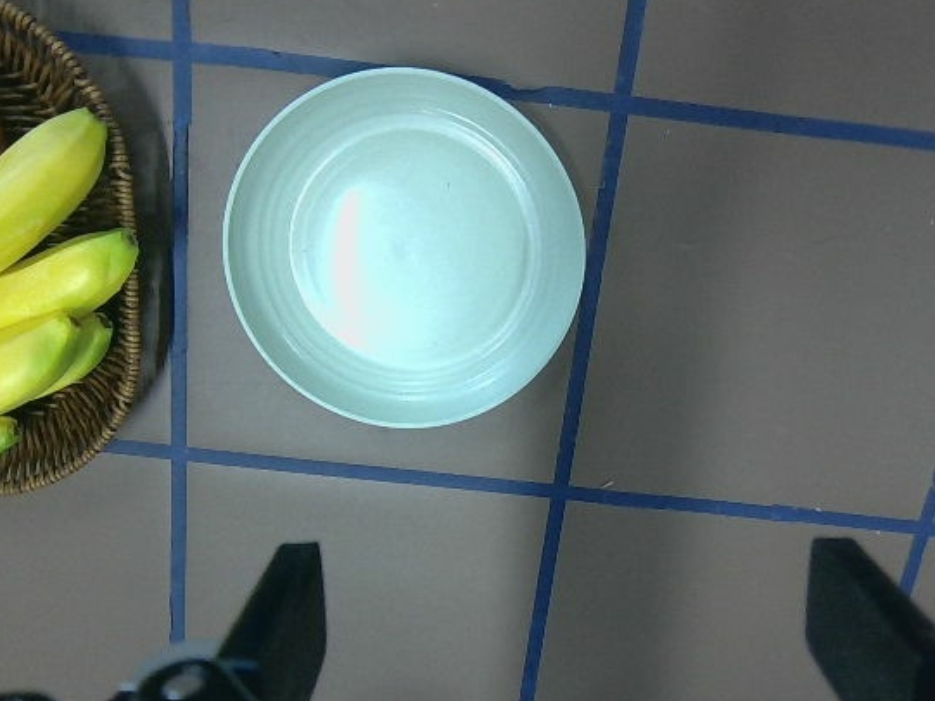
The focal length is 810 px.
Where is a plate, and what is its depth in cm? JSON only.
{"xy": [407, 232], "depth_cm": 45.4}
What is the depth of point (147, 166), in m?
0.45
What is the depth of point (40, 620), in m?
0.54
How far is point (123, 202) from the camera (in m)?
0.42
